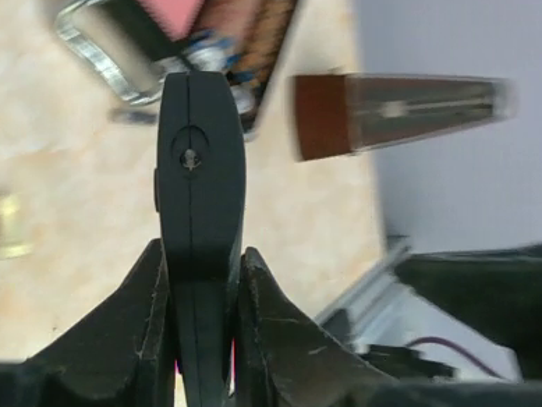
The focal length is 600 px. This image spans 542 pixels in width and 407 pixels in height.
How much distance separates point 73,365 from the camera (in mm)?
76

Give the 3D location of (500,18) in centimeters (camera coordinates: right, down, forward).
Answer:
(27.3, -22.2, 74.7)

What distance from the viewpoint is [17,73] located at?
1.202ft

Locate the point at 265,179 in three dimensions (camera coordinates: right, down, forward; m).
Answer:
(-0.008, -0.025, 0.604)

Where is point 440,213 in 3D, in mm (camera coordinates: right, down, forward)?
(231, 14, 866)

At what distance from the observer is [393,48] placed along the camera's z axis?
826 millimetres

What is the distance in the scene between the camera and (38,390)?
0.039 meters

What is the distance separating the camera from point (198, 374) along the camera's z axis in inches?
4.52

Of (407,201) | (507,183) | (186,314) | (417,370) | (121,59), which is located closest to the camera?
(186,314)

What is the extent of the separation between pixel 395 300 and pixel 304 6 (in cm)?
42.5

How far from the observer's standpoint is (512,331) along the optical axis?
0.258 metres

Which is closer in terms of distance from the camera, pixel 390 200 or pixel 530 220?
pixel 530 220

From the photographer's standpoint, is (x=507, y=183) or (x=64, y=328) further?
(x=507, y=183)

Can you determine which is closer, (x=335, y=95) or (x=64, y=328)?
(x=64, y=328)

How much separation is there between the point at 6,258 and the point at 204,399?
26.6 cm

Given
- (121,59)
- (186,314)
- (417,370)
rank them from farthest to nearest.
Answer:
(417,370) > (121,59) > (186,314)

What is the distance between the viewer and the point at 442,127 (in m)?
0.592

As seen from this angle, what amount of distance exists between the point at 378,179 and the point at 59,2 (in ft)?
1.952

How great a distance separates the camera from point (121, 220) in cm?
44.4

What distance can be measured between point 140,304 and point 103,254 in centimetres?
34.4

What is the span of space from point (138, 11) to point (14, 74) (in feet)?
0.315

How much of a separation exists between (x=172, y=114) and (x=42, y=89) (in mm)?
323

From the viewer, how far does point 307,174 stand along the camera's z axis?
2.199 feet
